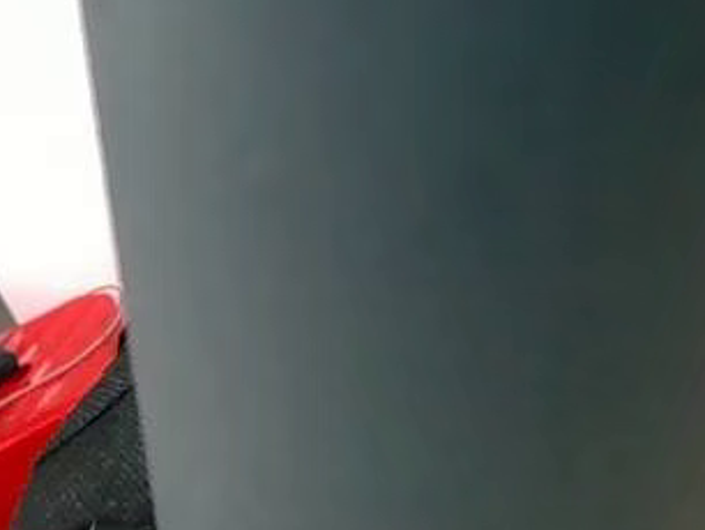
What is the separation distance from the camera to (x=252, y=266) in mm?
52

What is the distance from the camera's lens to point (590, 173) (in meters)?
0.04

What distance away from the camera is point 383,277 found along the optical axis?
49mm

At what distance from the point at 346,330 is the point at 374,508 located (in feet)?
0.04

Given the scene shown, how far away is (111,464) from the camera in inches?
2.80

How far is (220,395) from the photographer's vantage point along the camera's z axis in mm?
58

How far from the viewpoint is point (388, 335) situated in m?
0.05

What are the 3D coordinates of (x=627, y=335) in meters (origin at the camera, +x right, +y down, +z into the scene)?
(0.014, 0.004, 0.049)

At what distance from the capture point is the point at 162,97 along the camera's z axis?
0.05 meters

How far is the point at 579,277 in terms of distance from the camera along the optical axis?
0.155 feet

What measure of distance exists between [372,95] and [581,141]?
1.0cm

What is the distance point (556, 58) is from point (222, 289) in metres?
0.02

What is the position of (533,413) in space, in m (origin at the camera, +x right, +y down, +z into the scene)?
(0.010, 0.008, 0.052)

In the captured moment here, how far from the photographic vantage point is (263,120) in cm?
4.7

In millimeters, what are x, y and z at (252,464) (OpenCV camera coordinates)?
(-6, 12, 60)
